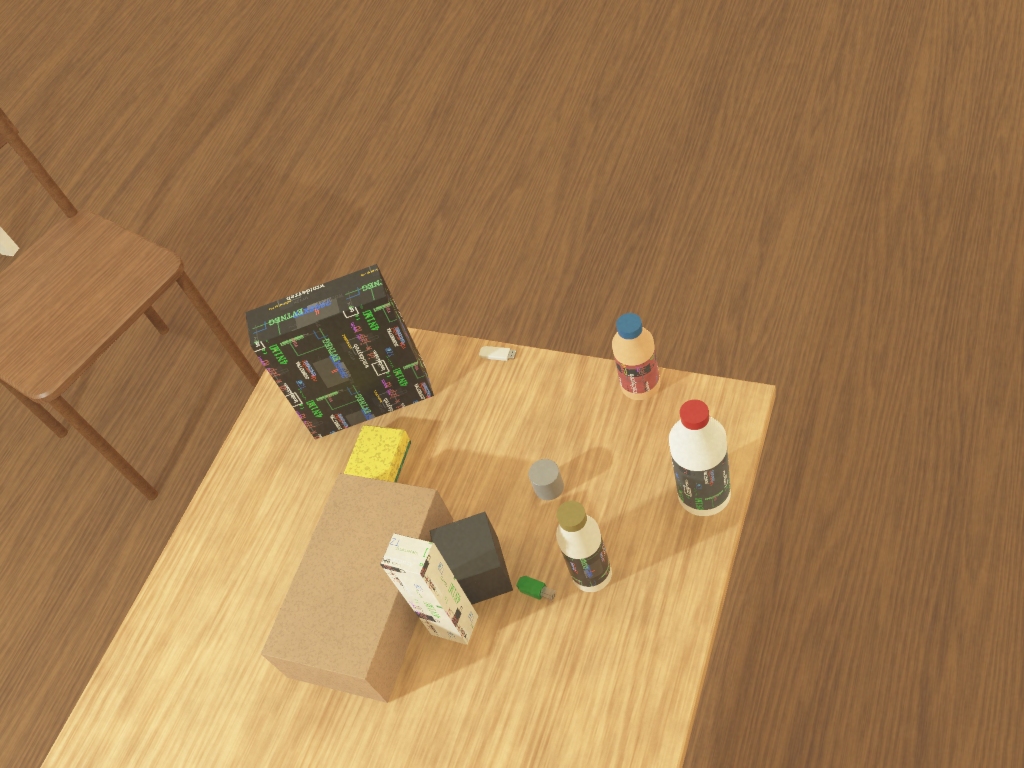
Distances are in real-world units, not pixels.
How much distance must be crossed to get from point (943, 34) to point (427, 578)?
251.0 cm

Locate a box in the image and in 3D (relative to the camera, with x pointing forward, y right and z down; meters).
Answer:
(474, 557), at (1.132, -0.042, 0.194)

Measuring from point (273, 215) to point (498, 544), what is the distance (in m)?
2.042

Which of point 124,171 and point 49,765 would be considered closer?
point 49,765

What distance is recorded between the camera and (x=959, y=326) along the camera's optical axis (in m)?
2.269

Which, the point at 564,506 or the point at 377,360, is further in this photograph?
the point at 377,360

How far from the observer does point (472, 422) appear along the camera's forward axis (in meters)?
1.323

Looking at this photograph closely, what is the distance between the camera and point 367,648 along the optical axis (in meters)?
1.085

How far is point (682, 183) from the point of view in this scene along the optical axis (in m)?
2.707

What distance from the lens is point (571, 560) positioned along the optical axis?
1.091m

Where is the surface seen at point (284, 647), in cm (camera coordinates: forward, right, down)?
(110.7, -24.8, 28.8)

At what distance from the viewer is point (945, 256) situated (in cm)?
238.7

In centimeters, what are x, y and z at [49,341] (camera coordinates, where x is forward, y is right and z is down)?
(219.4, -100.1, -9.2)

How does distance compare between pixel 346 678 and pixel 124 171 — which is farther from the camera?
pixel 124 171

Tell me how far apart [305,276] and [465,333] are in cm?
54.3

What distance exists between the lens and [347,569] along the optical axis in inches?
45.12

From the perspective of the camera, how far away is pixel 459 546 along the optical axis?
1145 millimetres

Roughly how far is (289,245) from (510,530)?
6.172 feet
